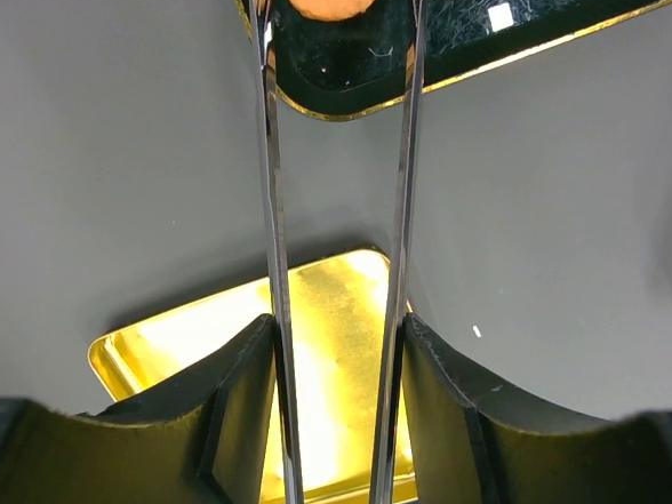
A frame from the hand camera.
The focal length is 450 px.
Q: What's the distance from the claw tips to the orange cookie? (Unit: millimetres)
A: Around 123 millimetres
